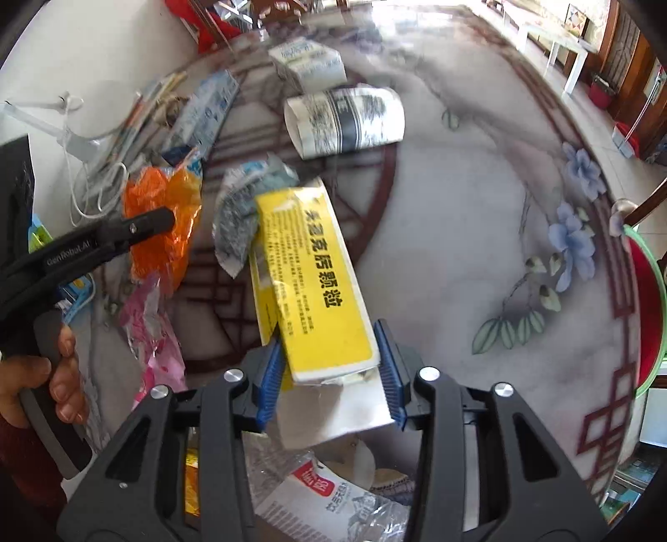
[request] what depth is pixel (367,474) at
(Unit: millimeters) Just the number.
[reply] 127
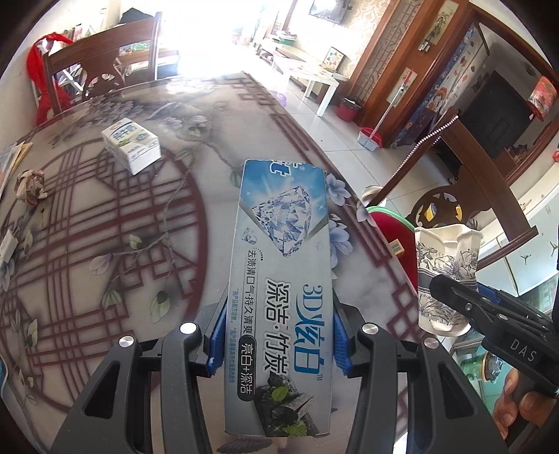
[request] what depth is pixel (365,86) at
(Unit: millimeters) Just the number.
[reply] 1833
